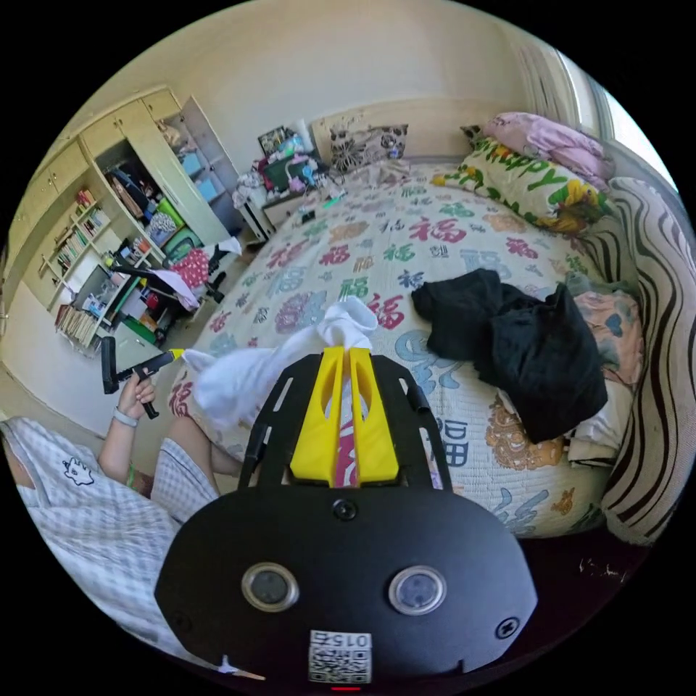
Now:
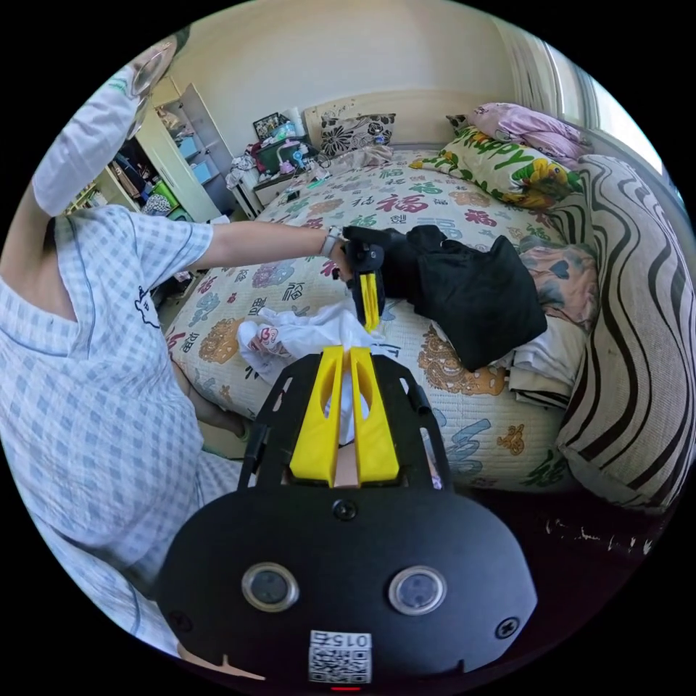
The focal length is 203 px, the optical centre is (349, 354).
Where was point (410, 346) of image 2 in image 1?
[477, 420]
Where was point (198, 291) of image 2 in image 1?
[210, 328]
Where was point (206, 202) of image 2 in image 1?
[213, 222]
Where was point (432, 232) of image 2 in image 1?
[494, 280]
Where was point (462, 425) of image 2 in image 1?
[524, 500]
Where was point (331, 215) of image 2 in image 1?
[358, 243]
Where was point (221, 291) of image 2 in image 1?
[238, 333]
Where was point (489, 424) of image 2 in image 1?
[547, 494]
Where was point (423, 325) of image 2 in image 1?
[489, 395]
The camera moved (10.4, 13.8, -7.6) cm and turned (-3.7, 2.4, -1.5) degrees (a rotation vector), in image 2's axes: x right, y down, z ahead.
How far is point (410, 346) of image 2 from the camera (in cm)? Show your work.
In image 1: (477, 420)
Lens distortion: too large to triangulate
Depth by eye ≈ 44.9 cm
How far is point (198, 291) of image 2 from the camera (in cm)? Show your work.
In image 1: (210, 328)
Lens distortion: too large to triangulate
Depth by eye ≈ 86.5 cm
